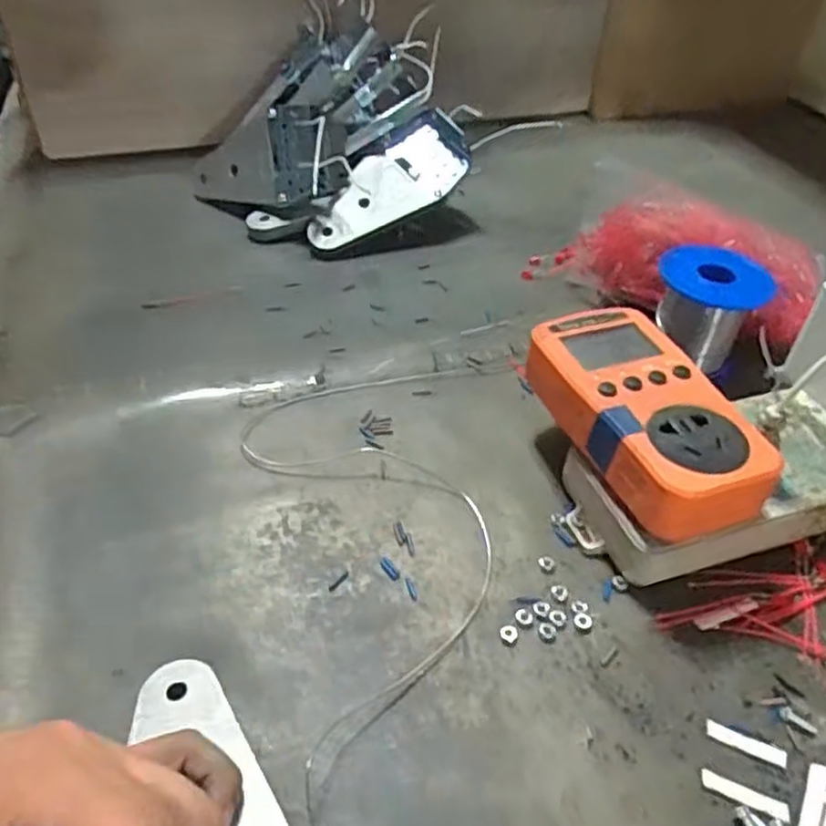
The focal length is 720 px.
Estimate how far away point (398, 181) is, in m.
0.547
